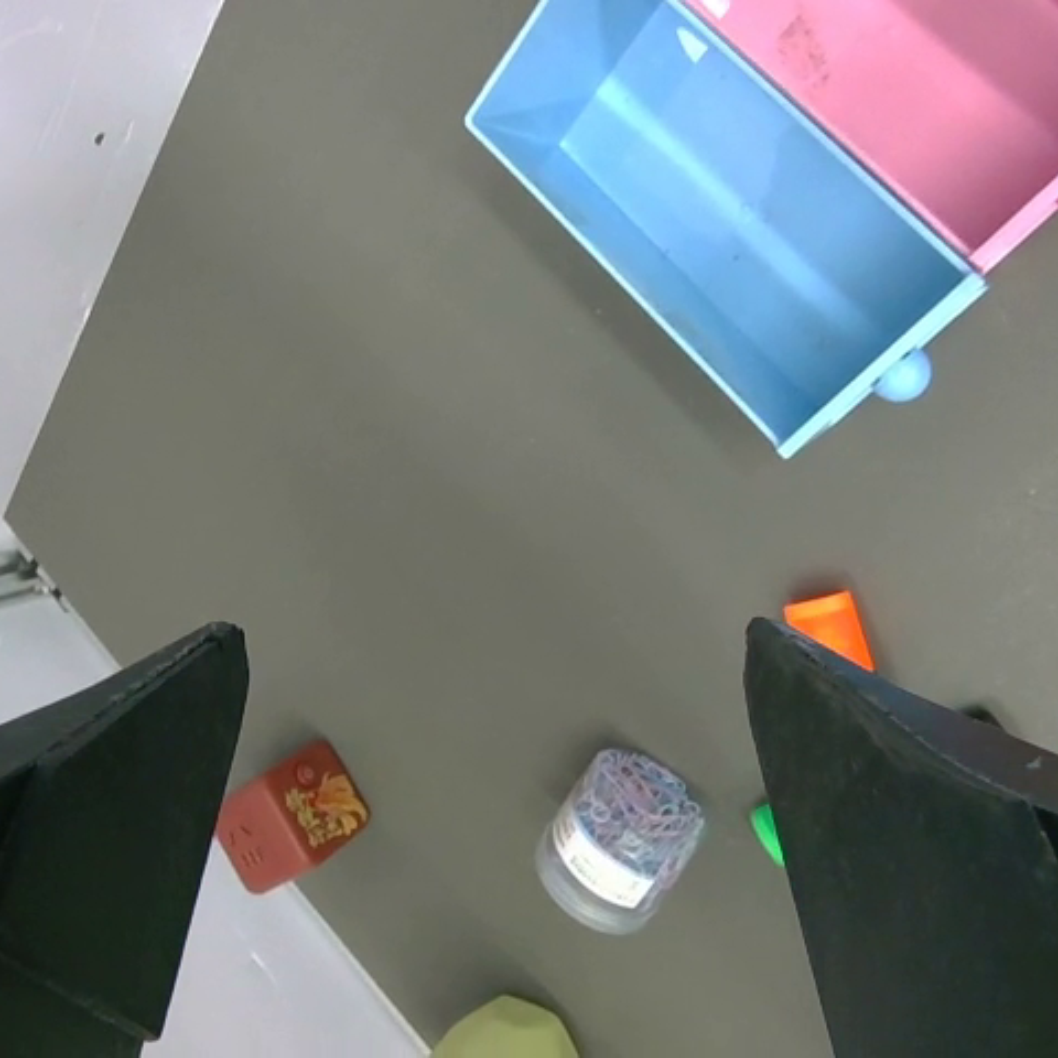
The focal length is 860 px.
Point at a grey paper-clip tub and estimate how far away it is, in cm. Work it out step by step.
Pixel: (622, 834)
Endpoints: (569, 916), (668, 768)
Apparent span = √((668 − 569)² + (916 − 768)²) = 178 px
Real span ≈ 7.9 cm
Distance = focal length × real span ÷ apparent span = 860 × 7.9 ÷ 178 = 38.2 cm
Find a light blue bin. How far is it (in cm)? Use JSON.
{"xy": [728, 210], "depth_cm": 33.6}
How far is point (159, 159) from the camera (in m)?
0.473
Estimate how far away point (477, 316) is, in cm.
40.0
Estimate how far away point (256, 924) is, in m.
0.576
